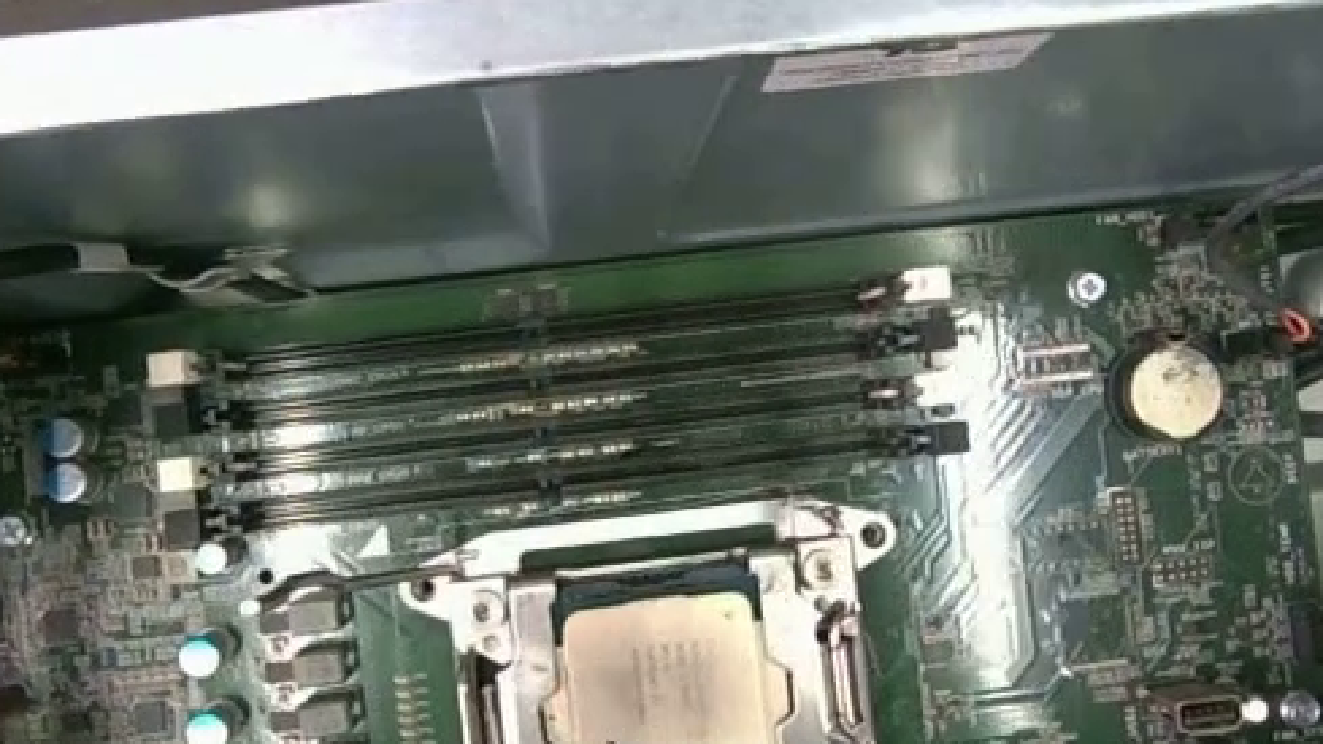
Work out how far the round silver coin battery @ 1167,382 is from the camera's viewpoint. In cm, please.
Estimated at 22.3 cm.
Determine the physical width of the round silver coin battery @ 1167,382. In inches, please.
Close to 0.9 in.
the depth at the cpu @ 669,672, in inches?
8.5 in.
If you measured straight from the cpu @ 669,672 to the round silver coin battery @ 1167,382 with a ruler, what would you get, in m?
approx 0.120 m
